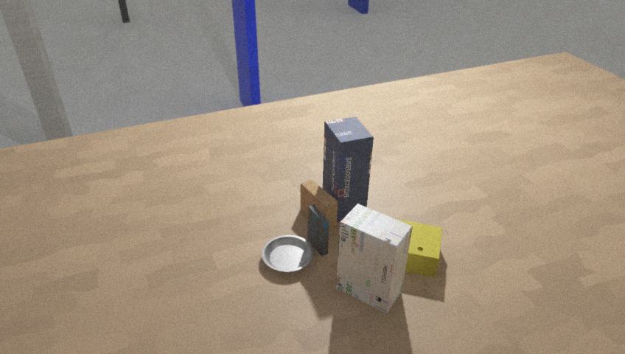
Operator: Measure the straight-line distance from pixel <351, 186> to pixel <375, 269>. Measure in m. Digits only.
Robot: 0.151
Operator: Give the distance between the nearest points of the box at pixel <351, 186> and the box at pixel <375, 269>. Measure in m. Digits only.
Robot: 0.087
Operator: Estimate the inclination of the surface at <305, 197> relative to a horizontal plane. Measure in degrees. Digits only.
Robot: 90
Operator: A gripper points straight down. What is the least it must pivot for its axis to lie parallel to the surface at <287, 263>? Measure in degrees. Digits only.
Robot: 90
